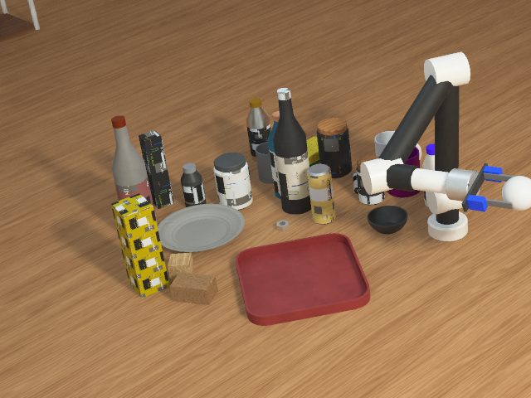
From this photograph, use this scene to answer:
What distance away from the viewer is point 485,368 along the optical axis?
1.81 metres

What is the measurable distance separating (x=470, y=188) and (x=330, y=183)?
1.588 feet

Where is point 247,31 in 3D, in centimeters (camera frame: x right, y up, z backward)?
(-6.1, 57.3, -344.9)

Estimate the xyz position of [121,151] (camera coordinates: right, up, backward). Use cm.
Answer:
(-32.0, 10.6, -223.9)

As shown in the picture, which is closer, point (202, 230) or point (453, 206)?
point (453, 206)

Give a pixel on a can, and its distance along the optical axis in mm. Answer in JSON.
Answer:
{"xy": [321, 194], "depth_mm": 2260}

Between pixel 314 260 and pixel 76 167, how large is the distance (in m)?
0.85

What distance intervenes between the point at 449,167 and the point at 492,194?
0.906ft

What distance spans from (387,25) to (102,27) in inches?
41.42

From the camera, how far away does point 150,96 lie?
120.76 inches

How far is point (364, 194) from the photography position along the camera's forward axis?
2.34m

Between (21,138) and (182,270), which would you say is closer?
(182,270)

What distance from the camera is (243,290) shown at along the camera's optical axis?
207.6 cm

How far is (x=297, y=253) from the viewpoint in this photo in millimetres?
2208

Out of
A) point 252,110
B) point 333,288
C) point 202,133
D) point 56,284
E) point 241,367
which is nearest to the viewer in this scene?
point 241,367

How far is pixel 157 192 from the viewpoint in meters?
2.44

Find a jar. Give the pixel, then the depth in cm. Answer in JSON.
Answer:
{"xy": [334, 146], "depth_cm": 243.4}

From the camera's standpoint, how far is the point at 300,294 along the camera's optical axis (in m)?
2.07

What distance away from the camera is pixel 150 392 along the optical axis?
186.7 centimetres
